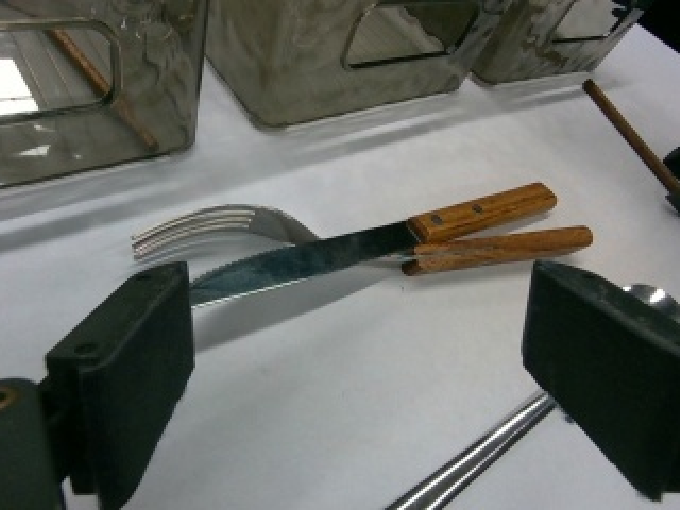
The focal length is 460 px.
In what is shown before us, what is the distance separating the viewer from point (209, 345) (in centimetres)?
14.9

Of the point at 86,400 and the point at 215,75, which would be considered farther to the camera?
the point at 215,75

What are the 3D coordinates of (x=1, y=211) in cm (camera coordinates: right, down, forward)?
(-11.6, -1.5, 15.3)

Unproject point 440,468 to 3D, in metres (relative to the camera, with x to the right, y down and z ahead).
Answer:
(0.033, 0.069, 0.150)

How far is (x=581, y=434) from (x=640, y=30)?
0.477 meters

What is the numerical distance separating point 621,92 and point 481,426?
1.100 feet

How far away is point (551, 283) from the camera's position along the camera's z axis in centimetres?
8.9

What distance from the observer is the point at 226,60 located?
217 mm

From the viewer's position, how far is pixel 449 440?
0.156 meters

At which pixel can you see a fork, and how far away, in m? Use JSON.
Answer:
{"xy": [200, 228], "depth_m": 0.169}

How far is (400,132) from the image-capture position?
25.2cm

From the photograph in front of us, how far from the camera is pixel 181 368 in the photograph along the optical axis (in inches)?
3.58

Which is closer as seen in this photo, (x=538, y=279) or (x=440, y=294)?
(x=538, y=279)

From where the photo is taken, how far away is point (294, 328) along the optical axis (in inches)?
6.41

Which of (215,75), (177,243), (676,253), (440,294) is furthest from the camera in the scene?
(676,253)

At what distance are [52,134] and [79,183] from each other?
0.023m

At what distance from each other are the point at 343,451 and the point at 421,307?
67 mm

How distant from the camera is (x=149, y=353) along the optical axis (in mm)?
75

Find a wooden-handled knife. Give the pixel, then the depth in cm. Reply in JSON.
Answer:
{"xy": [351, 249], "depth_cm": 17.3}
